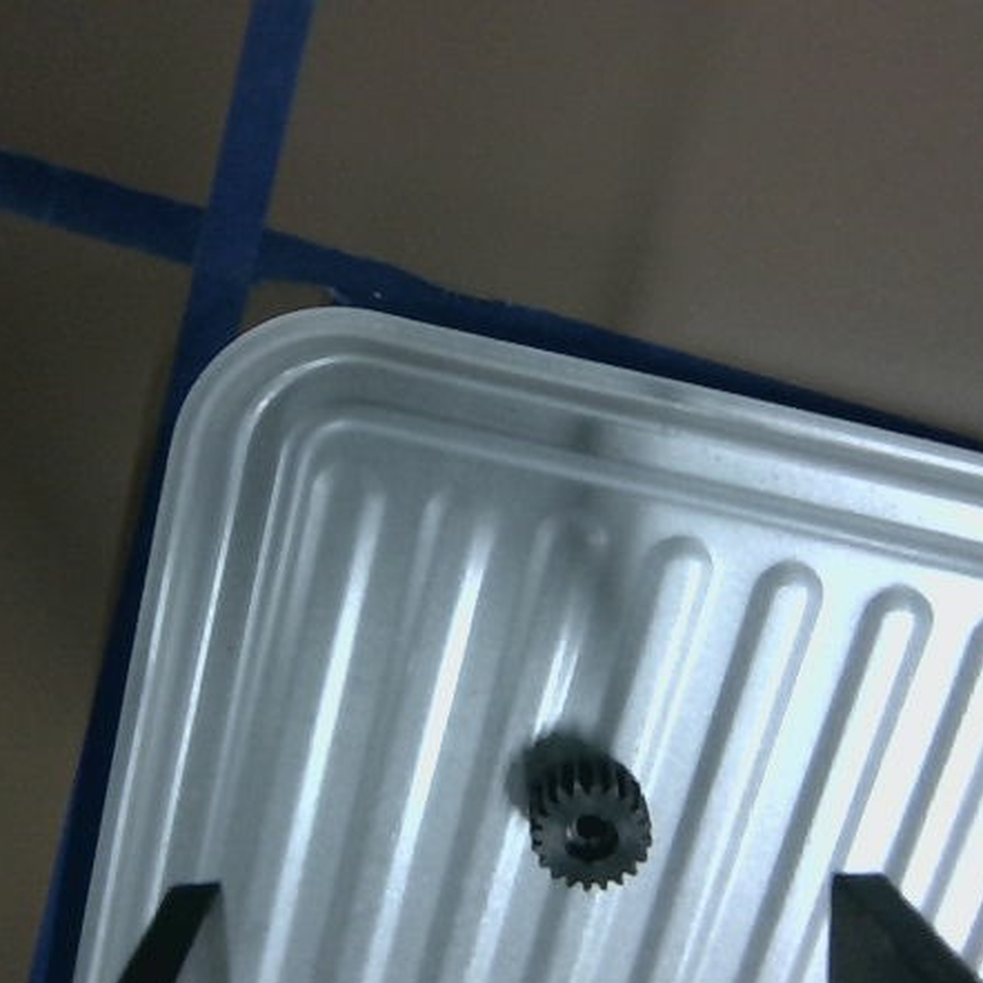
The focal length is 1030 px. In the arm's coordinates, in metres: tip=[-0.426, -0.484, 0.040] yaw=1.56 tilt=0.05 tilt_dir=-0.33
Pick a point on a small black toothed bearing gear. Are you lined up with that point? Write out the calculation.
Small black toothed bearing gear: pixel (590, 828)
Spot straight below the gripper: (511, 814)
Gap right in the picture ≈ 0.014 m
Gap up in the picture ≈ 0.000 m
Picture right, in the arm's axes = (cos(yaw), sin(yaw)) = (cos(1.56), sin(1.56)) = (0.011, 1.000)
Picture up, in the arm's axes = (-sin(yaw), cos(yaw)) = (-1.000, 0.011)
Move = gap right × picture right + gap up × picture up = 0.014 × (0.011, 1.000) + 0.000 × (-1.000, 0.011) = (0.000, 0.014) m
Target = tip + move = (-0.426, -0.484) + (0.000, 0.014) = (-0.426, -0.470) m
Distance to move = √(0.000² + 0.014²) = 0.014 m
Lined up (within 0.02 m)? 0.014 < 0.02, so yes
